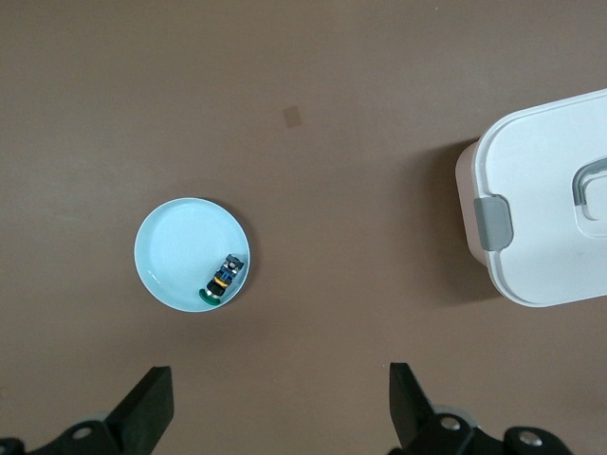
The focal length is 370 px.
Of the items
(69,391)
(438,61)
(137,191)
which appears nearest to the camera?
(438,61)

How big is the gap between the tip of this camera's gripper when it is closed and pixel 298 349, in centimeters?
47.3

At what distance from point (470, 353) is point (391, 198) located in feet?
0.963

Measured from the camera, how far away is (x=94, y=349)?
2.054 feet

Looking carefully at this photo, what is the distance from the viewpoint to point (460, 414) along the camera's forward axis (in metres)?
0.623

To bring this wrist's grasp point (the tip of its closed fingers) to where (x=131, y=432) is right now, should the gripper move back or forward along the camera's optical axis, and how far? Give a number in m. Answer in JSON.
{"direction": "back", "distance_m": 0.049}

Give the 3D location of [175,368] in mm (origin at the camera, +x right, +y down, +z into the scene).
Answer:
(-224, 234, 627)

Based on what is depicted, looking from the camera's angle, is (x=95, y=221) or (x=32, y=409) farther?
(x=32, y=409)

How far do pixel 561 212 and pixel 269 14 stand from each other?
481 mm

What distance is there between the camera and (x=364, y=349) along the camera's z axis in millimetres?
614

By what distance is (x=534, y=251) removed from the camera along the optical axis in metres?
0.429

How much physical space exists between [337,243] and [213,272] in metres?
0.206

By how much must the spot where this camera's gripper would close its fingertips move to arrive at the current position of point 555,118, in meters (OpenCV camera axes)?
(0.289, -0.190, 0.244)

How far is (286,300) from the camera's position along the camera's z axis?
606 millimetres

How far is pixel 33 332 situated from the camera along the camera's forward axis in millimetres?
624

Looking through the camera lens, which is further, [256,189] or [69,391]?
[69,391]

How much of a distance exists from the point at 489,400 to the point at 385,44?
60.7 centimetres

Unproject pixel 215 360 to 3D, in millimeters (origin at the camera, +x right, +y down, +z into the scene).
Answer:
(-154, 220, 623)

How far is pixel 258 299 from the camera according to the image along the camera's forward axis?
0.607 m

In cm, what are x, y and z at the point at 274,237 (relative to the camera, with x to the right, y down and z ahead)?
(-5.1, 0.9, 59.3)

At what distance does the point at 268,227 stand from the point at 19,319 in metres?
0.458

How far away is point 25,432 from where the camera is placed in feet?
2.132

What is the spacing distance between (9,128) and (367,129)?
22.34 inches

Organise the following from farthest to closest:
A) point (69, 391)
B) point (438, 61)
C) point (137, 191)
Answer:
point (69, 391) → point (137, 191) → point (438, 61)

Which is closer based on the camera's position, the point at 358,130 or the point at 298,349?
the point at 358,130

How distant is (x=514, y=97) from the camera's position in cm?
55.5

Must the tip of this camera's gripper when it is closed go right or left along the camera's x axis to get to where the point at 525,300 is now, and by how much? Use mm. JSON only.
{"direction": "right", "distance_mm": 275}
